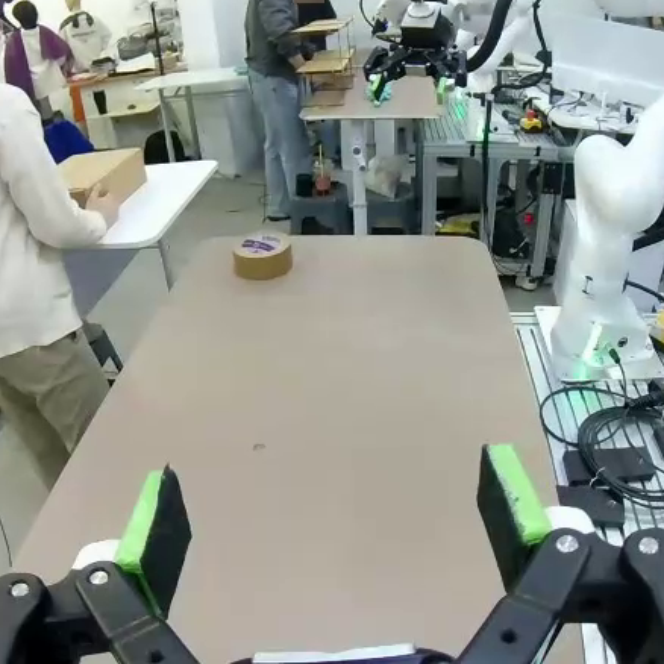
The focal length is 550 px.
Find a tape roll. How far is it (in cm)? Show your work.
Location: (264, 255)
Endpoints: (234, 256), (291, 256)
Span in the image = 291 - 234 = 57 px
Actual span: about 10.6 cm
Depth = focal length * actual span / span in the image = 550 * 10.6 / 57 = 102.3 cm
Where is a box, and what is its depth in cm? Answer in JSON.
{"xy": [119, 170], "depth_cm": 137.0}
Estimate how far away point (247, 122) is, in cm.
400.3
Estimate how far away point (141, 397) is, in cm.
75.2
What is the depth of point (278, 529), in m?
0.556
